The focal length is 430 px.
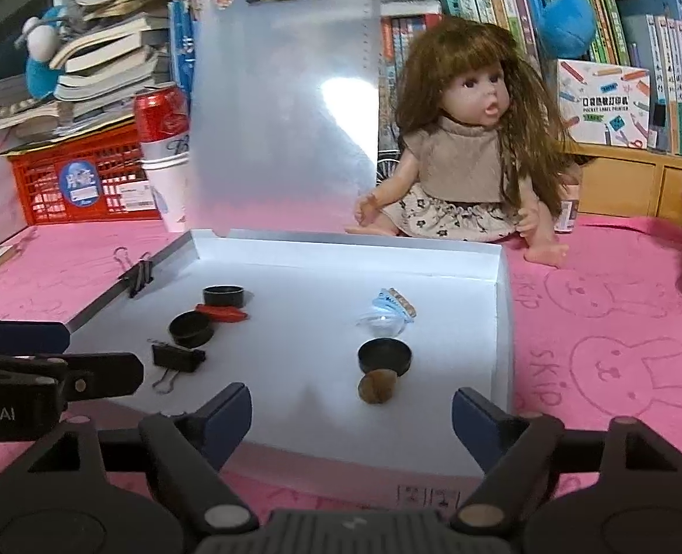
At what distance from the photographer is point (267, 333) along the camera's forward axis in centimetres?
31.2

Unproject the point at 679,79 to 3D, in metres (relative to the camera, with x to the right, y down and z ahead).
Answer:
(0.399, -0.239, 0.359)

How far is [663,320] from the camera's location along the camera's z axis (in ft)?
0.920

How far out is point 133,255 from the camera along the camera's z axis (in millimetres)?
475

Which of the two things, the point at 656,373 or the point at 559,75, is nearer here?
the point at 656,373

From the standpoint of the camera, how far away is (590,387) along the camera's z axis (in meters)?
0.235

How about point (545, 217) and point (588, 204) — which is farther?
point (588, 204)

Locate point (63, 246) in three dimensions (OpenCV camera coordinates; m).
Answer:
(-0.398, -0.045, 0.534)

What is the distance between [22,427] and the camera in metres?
0.102

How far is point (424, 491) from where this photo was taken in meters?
0.164

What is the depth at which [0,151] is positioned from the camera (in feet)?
1.931

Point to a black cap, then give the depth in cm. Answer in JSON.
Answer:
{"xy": [385, 355], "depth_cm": 27.1}

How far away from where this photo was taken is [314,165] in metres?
0.465

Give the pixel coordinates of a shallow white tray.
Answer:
(500, 323)

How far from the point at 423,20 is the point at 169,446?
1.679ft

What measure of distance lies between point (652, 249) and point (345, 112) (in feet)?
1.213

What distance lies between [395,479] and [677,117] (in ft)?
1.695

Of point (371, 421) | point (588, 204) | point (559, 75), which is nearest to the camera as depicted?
point (371, 421)

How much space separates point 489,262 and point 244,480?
0.253m
